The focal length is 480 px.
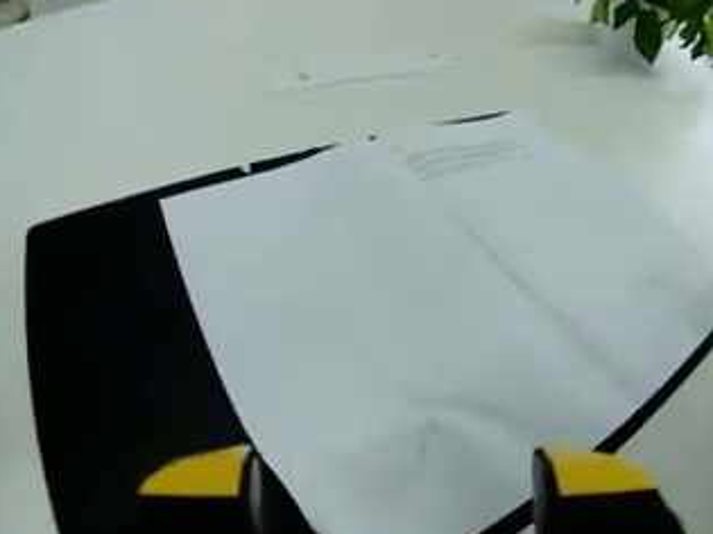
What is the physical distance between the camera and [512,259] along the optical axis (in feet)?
1.019

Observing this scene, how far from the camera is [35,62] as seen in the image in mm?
537

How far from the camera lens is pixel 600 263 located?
31.2cm

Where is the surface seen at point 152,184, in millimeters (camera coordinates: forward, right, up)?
(352, -163, 63)

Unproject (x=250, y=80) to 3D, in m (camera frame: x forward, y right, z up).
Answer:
(0.497, -0.122, 0.207)

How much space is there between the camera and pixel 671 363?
249mm

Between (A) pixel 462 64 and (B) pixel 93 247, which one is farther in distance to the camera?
(A) pixel 462 64

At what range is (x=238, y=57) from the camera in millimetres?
547

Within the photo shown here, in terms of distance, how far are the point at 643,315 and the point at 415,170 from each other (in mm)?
207

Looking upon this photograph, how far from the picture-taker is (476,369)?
0.250 metres

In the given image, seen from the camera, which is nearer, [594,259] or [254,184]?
[594,259]

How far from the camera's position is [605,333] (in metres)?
0.267

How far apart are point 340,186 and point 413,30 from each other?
462 mm

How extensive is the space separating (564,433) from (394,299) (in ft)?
0.409

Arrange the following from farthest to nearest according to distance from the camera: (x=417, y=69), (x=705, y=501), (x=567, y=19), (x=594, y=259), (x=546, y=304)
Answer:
1. (x=567, y=19)
2. (x=417, y=69)
3. (x=594, y=259)
4. (x=546, y=304)
5. (x=705, y=501)

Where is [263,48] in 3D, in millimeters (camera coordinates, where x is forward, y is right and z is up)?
(572, -126, 284)

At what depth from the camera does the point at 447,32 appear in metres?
0.696

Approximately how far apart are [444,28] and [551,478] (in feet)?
2.545

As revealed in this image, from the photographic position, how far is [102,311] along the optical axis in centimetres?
26.3

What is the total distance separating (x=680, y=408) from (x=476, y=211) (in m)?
0.203

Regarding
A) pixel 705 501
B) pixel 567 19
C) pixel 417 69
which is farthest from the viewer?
pixel 567 19

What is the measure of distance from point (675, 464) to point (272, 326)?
0.812 ft

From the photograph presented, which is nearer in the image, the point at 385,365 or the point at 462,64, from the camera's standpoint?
the point at 385,365
